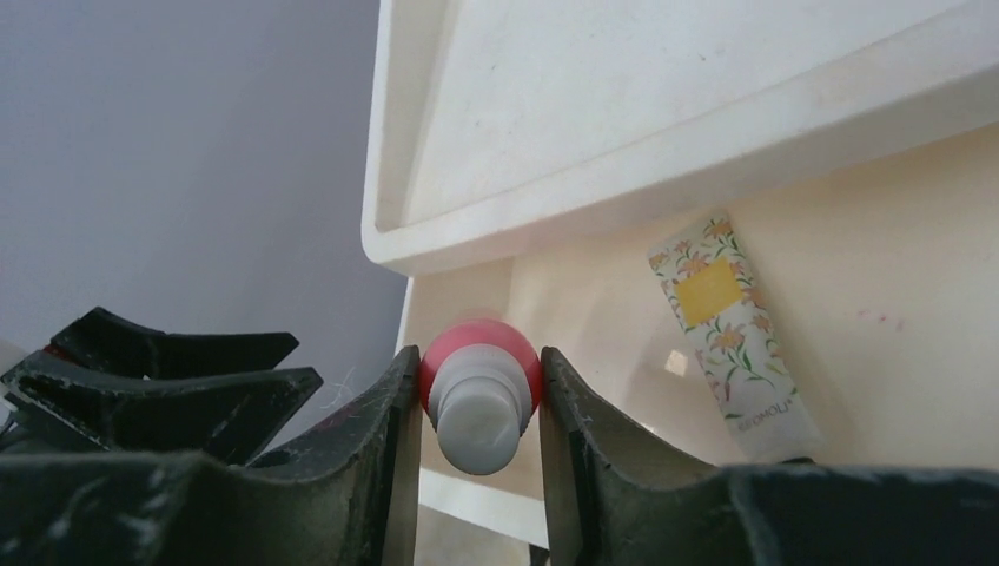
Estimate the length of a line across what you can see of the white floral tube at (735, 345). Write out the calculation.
Physical size ≈ 2.8 cm
Endpoints: (698, 363), (772, 329)
Size in pixels = √((772 - 698)² + (363 - 329)²) = 81 px
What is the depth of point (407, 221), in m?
0.25
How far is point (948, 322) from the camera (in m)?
0.15
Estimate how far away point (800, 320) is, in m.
0.18
